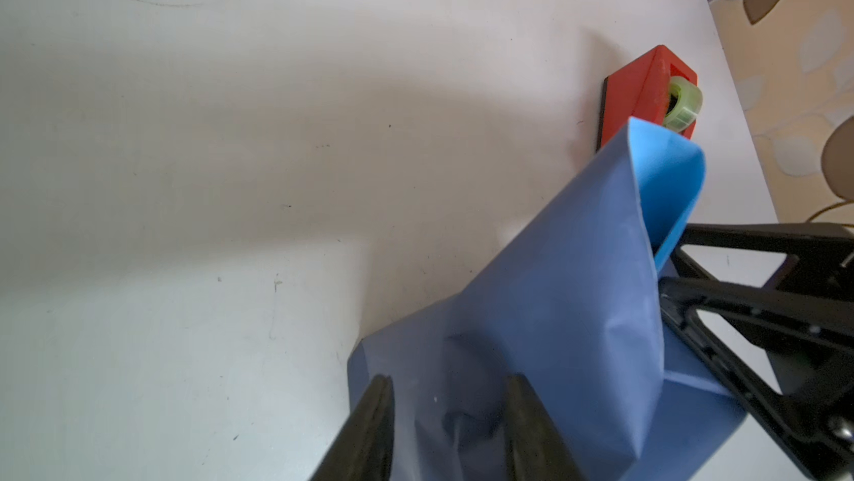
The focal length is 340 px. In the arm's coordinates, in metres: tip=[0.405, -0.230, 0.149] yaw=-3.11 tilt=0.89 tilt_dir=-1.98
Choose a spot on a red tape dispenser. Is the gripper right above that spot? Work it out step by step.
Red tape dispenser: pixel (650, 91)
Where the gripper would land: (345, 356)
Gap right in the picture ≈ 0.246 m
Gap up in the picture ≈ 0.205 m
Picture right, in the arm's axes = (cos(yaw), sin(yaw)) = (cos(-3.11), sin(-3.11)) = (-1.000, -0.032)
Picture up, in the arm's axes = (-sin(yaw), cos(yaw)) = (0.032, -1.000)
Move = gap right · picture right + gap up · picture up = 0.246 · (-1.000, -0.032) + 0.205 · (0.032, -1.000) = (-0.239, -0.213) m
Target = tip + move = (0.405, -0.230) + (-0.239, -0.213) = (0.166, -0.443) m
Length of the move = √((-0.239)² + (-0.213)²) = 0.320 m
Lined up (within 0.02 m)? 0.320 ≥ 0.02, so no
